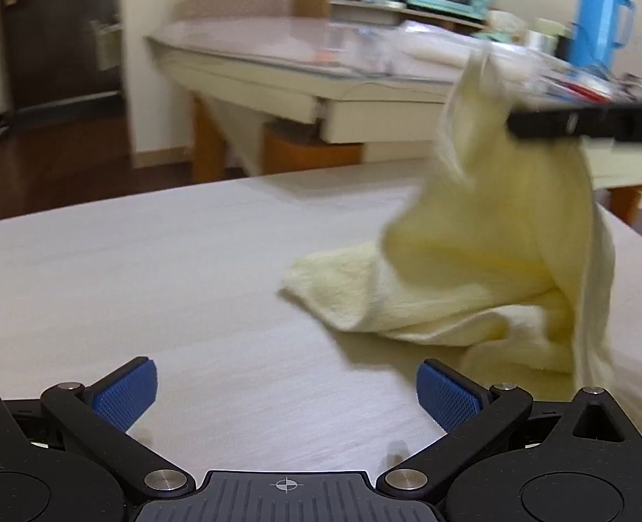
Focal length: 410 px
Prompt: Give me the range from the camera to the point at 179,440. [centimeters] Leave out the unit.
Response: 15.2

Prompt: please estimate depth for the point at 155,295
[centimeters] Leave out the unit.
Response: 22.2

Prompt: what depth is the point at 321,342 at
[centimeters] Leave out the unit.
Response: 20.7

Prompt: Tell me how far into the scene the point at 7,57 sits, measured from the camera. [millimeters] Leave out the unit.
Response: 2091

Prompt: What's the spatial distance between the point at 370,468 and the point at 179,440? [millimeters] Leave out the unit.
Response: 80

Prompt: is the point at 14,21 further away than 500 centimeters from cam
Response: no

